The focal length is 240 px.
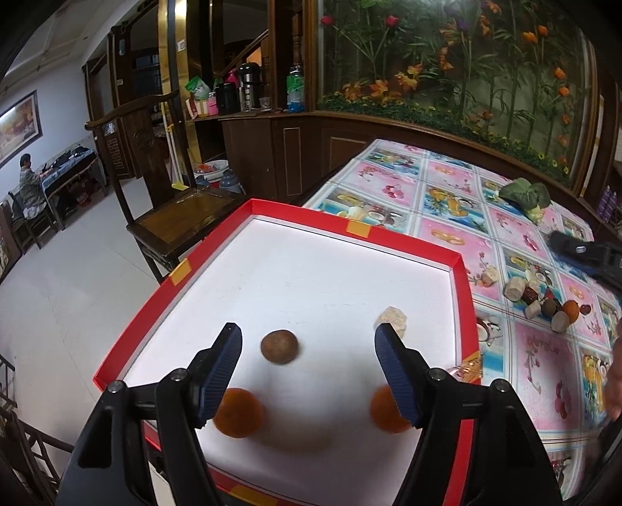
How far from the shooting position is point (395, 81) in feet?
3.119

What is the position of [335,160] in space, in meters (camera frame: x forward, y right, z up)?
(1.383, 0.164, 0.633)

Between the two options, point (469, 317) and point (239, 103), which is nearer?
point (469, 317)

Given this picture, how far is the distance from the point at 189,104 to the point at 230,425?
2011 mm

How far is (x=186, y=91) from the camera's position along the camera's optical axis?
1.326 metres

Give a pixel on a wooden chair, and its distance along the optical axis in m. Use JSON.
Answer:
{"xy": [175, 218], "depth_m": 0.824}

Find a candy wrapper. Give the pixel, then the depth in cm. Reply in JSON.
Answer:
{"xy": [465, 370], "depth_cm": 13.6}

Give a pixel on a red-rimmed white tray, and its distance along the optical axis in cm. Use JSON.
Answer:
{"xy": [463, 288], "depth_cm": 20.2}

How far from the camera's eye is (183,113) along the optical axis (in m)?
1.452

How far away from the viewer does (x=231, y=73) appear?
1330 mm

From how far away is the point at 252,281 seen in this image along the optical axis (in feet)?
0.712

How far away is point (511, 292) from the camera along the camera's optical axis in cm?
20.5

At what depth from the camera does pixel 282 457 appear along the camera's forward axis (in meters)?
0.111

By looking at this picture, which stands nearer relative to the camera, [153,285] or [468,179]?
[468,179]

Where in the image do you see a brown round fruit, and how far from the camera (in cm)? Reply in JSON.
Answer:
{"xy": [279, 346], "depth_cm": 14.8}

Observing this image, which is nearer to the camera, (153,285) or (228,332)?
(228,332)

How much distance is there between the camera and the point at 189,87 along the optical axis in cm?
124.5

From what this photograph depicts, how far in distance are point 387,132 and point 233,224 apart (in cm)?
120.3

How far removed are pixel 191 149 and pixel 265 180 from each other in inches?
33.52

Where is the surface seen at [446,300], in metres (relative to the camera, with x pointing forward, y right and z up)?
(0.213, 0.140, -0.038)

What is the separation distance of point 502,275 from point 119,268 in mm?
1903
